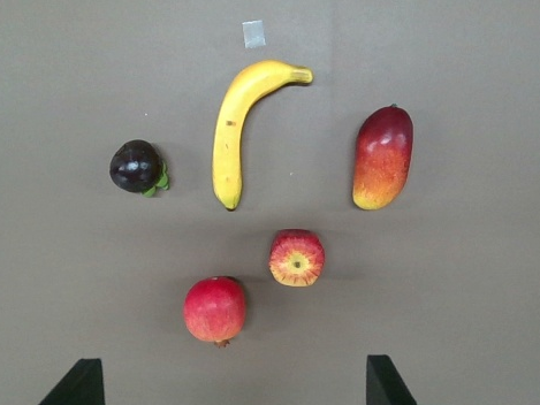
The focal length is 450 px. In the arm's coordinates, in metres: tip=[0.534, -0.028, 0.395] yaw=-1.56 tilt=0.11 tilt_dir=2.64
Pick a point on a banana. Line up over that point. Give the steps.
Banana: pixel (264, 77)
Spot straight below the gripper: (275, 188)
Error right in the picture ≈ -0.009 m
Error up in the picture ≈ 0.133 m
Picture right, in the arm's axes = (cos(yaw), sin(yaw)) = (cos(-1.56), sin(-1.56)) = (0.011, -1.000)
Picture up, in the arm's axes = (-sin(yaw), cos(yaw)) = (1.000, 0.011)
Move = error right * picture right + error up * picture up = -0.009 * (0.011, -1.000) + 0.133 * (1.000, 0.011) = (0.133, 0.010) m
New position = tip + move = (0.534, -0.028) + (0.133, 0.010) = (0.667, -0.018) m
Length of the move = sqrt(0.133^2 + 0.010^2) = 0.133 m
Lined up before the move (within 0.02 m)? 0.133 >= 0.02, so no
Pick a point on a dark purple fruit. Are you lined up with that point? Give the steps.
Dark purple fruit: pixel (136, 170)
Spot straight below the gripper: (275, 188)
Error right in the picture ≈ -0.155 m
Error up in the picture ≈ 0.033 m
Picture right, in the arm's axes = (cos(yaw), sin(yaw)) = (cos(-1.56), sin(-1.56)) = (0.011, -1.000)
Picture up, in the arm's axes = (-sin(yaw), cos(yaw)) = (1.000, 0.011)
Move = error right * picture right + error up * picture up = -0.155 * (0.011, -1.000) + 0.033 * (1.000, 0.011) = (0.031, 0.155) m
New position = tip + move = (0.534, -0.028) + (0.031, 0.155) = (0.565, 0.127) m
Length of the move = sqrt(0.031^2 + 0.155^2) = 0.158 m
Lined up (within 0.02 m)? 0.158 >= 0.02, so no
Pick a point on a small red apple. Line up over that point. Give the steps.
Small red apple: pixel (297, 251)
Spot straight below the gripper: (275, 188)
Error right in the picture ≈ 0.026 m
Error up in the picture ≈ -0.064 m
Picture right, in the arm's axes = (cos(yaw), sin(yaw)) = (cos(-1.56), sin(-1.56)) = (0.011, -1.000)
Picture up, in the arm's axes = (-sin(yaw), cos(yaw)) = (1.000, 0.011)
Move = error right * picture right + error up * picture up = 0.026 * (0.011, -1.000) + (-0.064) * (1.000, 0.011) = (-0.064, -0.027) m
New position = tip + move = (0.534, -0.028) + (-0.064, -0.027) = (0.470, -0.055) m
Length of the move = sqrt((-0.064)^2 + (-0.027)^2) = 0.069 m
Lined up before the move (within 0.02 m)? 0.069 >= 0.02, so no
